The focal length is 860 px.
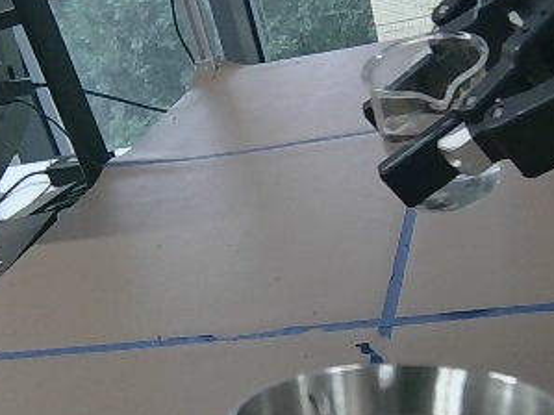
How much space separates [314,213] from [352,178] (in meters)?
0.08

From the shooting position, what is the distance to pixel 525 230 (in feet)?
2.18

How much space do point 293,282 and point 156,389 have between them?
14.9 cm

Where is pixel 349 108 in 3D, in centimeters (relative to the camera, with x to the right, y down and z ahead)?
(8.9, -12.1, 106.4)

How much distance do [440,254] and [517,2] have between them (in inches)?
14.53

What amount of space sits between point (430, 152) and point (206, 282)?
44.7 centimetres

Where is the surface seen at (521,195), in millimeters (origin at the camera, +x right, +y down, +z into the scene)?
(208, -10, 724)

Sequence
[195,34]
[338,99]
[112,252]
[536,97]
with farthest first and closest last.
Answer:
[195,34]
[338,99]
[112,252]
[536,97]

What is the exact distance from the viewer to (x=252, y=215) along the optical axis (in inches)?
32.61

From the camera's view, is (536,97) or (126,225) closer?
(536,97)

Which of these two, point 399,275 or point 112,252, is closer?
point 399,275

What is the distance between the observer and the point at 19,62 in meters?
1.23

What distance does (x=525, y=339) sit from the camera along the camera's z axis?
1.751ft

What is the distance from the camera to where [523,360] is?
1.688 ft

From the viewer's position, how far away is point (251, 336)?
626mm

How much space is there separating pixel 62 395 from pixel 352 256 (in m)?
0.25

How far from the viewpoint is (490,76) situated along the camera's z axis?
0.978ft

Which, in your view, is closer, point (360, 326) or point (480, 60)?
point (480, 60)

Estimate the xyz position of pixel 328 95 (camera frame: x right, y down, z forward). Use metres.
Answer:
(0.068, -0.146, 1.136)

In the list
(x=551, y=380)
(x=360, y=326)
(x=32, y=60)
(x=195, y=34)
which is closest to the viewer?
(x=551, y=380)

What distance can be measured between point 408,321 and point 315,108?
55.0 cm

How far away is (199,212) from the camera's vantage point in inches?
34.39

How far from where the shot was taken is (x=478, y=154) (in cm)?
28.8
